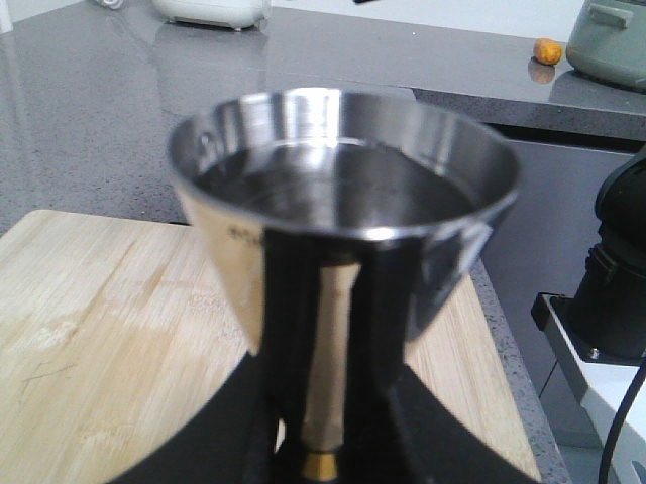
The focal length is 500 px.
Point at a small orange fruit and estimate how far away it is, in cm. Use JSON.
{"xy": [547, 49], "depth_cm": 97.6}
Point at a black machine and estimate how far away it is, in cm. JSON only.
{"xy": [621, 272], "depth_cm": 38.1}
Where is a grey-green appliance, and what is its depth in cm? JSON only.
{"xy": [615, 41], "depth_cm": 83.0}
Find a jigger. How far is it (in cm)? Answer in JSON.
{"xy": [343, 203], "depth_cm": 11.3}
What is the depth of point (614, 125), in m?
0.748
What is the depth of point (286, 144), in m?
0.111
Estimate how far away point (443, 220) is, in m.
0.102
